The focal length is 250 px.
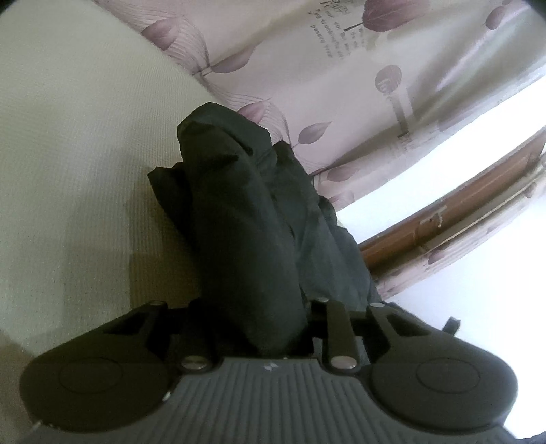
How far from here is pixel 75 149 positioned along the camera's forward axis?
0.408 ft

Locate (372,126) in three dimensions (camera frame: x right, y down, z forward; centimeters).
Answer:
(27.1, -26.6, 59.4)

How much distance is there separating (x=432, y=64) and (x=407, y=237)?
103.0 cm

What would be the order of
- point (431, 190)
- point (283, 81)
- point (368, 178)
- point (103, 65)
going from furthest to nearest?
point (431, 190), point (368, 178), point (283, 81), point (103, 65)

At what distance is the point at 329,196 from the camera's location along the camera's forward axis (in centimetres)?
79.3

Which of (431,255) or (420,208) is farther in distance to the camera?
(431,255)

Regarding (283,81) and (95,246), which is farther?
(283,81)

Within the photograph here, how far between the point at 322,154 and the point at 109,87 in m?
0.560

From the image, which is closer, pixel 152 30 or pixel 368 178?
pixel 152 30

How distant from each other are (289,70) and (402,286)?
1557 millimetres

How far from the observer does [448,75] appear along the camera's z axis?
0.460 meters

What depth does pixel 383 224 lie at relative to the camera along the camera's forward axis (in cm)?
111.7

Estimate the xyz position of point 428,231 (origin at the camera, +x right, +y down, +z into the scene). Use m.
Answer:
(0.930, 0.023, 1.278)

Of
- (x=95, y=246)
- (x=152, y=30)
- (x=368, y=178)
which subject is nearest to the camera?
(x=95, y=246)

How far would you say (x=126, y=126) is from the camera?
183mm

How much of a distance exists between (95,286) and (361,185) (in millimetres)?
787

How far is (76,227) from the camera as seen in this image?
107 mm

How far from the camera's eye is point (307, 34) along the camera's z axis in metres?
0.327

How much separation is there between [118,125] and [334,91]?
1.499 feet

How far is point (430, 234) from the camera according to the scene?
131.9 cm

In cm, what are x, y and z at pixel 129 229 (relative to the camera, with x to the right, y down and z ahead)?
(-8.8, 0.1, 14.3)

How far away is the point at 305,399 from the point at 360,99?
60.9cm

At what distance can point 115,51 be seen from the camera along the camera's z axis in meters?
0.207
